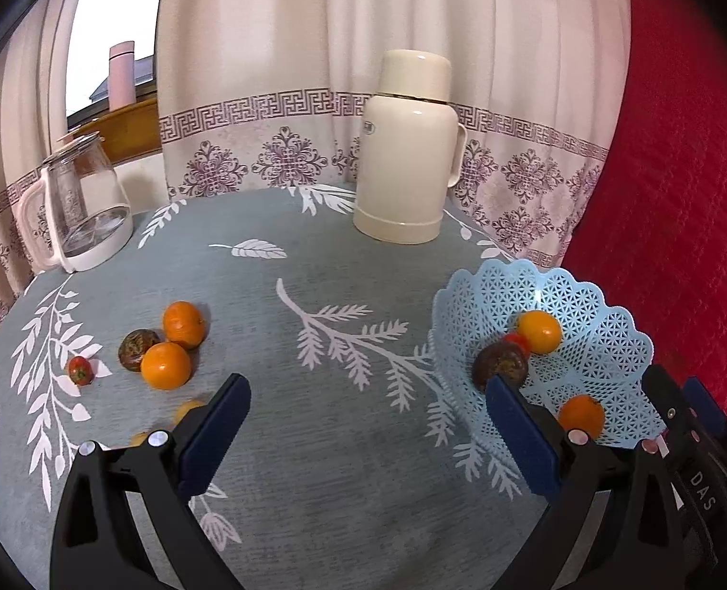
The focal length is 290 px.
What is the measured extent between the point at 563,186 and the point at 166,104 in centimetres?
100.1

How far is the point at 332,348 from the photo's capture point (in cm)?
22.9

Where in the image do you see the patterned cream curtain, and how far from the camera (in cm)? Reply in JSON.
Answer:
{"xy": [273, 139], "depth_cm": 47.8}

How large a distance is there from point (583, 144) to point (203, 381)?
1.020 metres

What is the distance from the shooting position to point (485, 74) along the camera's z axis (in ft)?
1.367

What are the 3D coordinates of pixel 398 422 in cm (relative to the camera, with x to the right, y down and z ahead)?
(2.3, 8.5, 18.2)

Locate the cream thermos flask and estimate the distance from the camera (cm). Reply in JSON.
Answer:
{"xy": [407, 149], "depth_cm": 30.3}

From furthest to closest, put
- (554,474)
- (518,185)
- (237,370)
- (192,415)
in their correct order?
(518,185)
(237,370)
(192,415)
(554,474)

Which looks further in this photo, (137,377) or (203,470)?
(137,377)

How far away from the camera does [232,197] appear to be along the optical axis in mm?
450

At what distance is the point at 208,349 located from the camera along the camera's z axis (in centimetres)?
21.8

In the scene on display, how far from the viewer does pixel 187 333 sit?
20.1 centimetres

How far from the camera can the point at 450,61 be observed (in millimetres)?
442

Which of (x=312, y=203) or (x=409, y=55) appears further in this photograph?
(x=312, y=203)

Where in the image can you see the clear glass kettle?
(78, 206)

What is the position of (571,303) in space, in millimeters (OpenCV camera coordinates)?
(205, 8, 237)

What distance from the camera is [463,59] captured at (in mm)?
418

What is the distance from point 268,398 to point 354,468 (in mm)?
77

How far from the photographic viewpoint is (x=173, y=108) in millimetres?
345

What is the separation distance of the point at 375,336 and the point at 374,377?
1.65 inches

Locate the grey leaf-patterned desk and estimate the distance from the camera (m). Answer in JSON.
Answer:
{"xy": [321, 483], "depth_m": 0.147}
